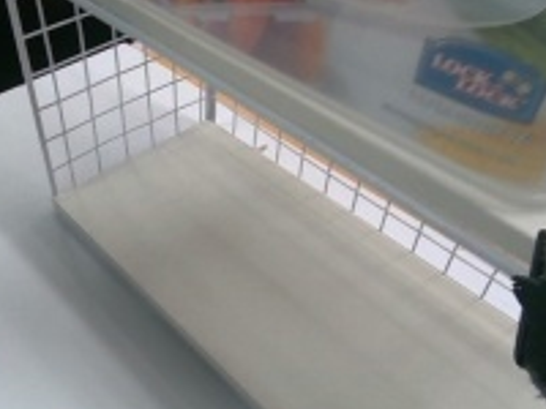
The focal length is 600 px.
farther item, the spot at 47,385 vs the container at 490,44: The spot at 47,385
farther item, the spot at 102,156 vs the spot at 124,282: The spot at 102,156
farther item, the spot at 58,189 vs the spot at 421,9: The spot at 58,189
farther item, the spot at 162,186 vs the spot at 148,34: The spot at 162,186
